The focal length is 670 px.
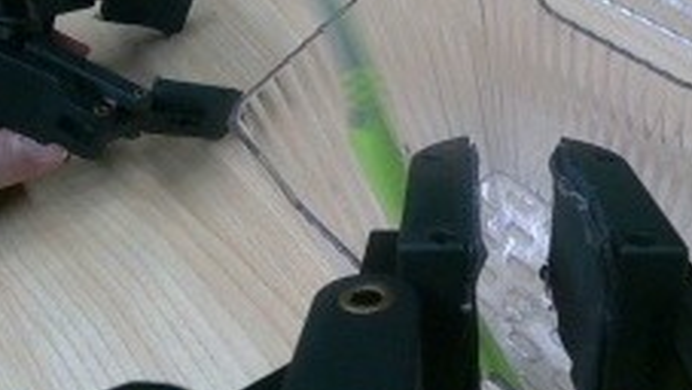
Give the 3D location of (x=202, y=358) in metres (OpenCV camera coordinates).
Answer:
(-0.051, 0.060, 0.256)

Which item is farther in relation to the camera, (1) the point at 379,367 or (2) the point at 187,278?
(2) the point at 187,278

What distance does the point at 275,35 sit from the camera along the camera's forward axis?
0.349 metres

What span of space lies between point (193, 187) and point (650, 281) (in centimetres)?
25.3

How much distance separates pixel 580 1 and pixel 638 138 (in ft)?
0.145

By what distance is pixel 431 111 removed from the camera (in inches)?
8.48

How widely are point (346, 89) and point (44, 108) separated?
132 mm

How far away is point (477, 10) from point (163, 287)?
16.6 centimetres

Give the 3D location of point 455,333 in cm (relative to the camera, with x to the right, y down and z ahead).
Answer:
(1.3, 1.6, 7.8)

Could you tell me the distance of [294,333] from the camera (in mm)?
251

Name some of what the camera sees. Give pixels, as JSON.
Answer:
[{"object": "green toothbrush", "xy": [379, 163]}]

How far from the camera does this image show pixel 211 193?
0.299 meters

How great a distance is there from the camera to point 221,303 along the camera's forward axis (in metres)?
0.267

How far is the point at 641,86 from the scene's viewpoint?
16.5cm

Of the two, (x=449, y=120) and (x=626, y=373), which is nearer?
(x=626, y=373)

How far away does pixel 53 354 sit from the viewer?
0.274 metres

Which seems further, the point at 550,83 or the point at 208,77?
the point at 208,77

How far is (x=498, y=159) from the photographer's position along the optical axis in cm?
25.8
